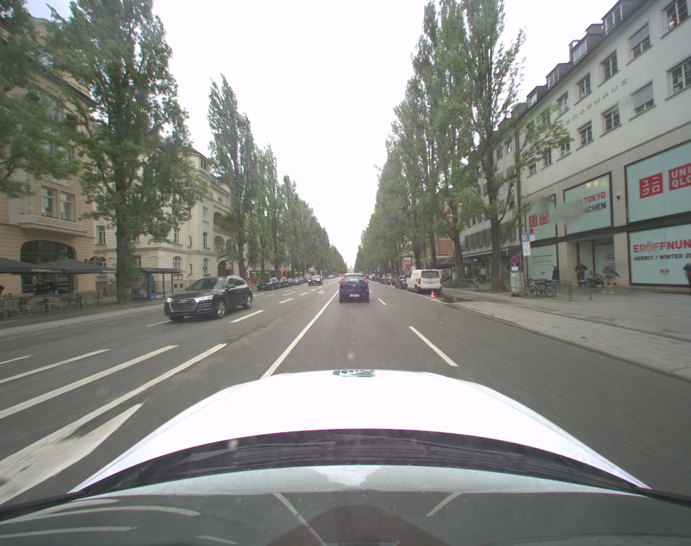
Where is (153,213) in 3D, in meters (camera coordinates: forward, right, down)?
(18.87, -14.36, -4.20)

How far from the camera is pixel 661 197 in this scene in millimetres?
14334

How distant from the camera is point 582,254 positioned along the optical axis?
20562 millimetres

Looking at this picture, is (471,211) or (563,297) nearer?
(563,297)

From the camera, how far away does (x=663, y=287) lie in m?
14.4

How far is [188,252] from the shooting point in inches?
1452

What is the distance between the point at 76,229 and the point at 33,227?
303 centimetres

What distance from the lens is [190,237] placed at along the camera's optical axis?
37115mm

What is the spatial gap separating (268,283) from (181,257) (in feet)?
45.8

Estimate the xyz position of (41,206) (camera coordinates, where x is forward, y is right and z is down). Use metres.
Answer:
(19.09, -22.78, -4.73)

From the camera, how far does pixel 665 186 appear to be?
1413 centimetres

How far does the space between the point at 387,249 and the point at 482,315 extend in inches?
2073

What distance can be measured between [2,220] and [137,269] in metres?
8.90

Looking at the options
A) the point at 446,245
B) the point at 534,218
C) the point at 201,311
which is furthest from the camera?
the point at 446,245

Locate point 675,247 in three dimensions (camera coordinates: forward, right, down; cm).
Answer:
(1377, 1733, -129)

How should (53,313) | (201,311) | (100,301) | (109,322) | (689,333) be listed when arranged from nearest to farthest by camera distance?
(689,333) < (201,311) < (109,322) < (53,313) < (100,301)

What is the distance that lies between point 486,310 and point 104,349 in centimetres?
1142

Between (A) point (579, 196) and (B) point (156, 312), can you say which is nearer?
(B) point (156, 312)

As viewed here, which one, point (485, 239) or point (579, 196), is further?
point (485, 239)

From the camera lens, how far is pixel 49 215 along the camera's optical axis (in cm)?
1995

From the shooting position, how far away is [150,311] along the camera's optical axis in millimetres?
13174

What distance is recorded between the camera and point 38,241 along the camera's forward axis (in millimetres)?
19658

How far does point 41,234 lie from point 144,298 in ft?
28.6
